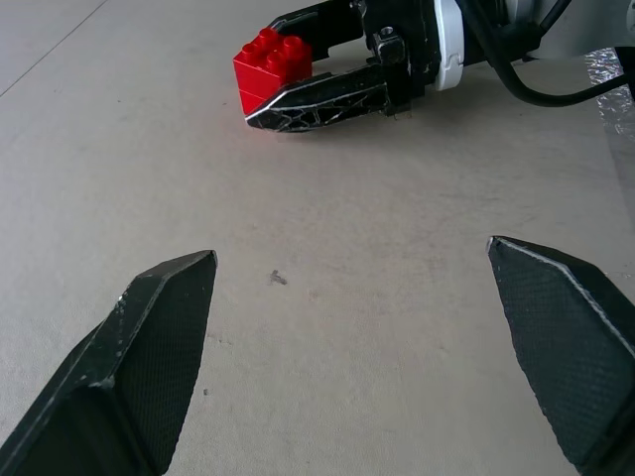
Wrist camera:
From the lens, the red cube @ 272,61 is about 21cm away.
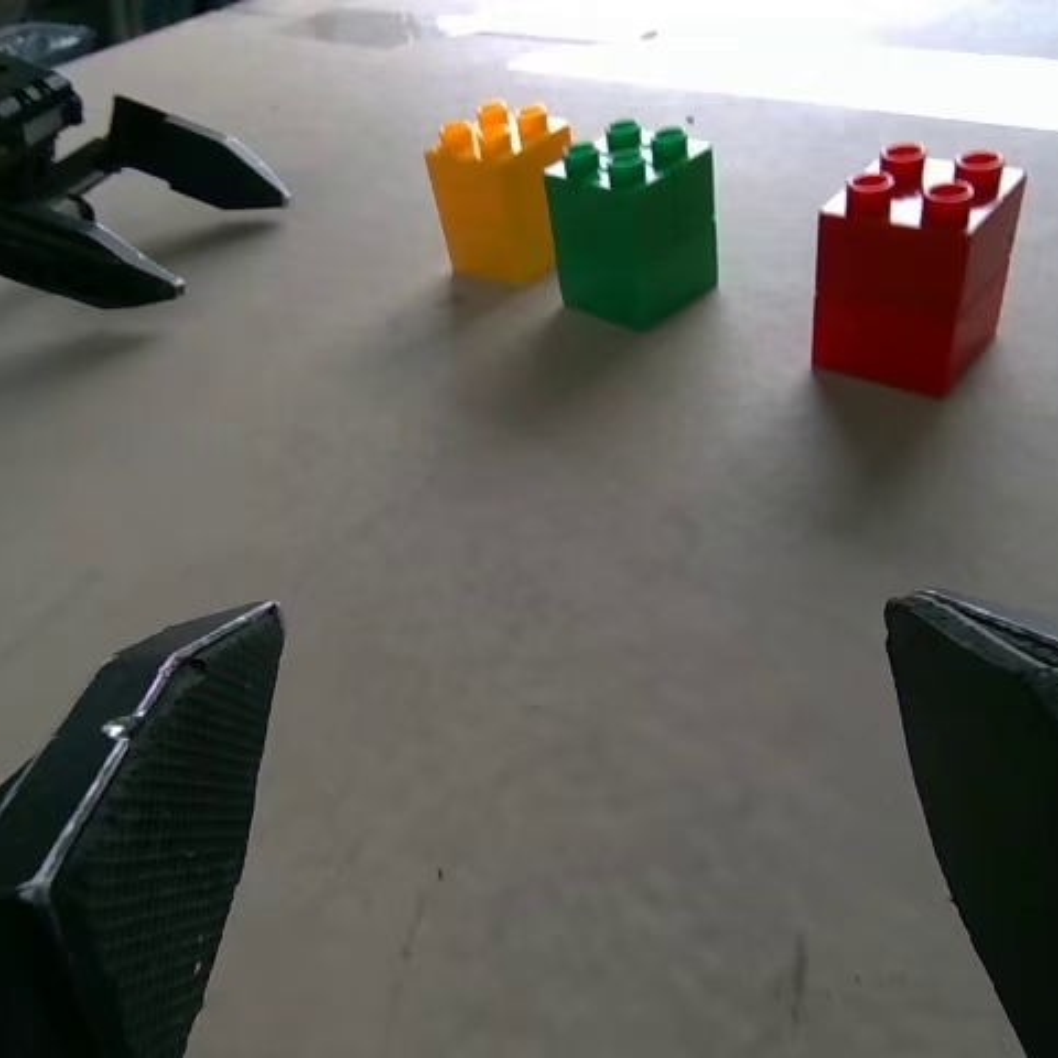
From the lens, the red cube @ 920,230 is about 18cm away.
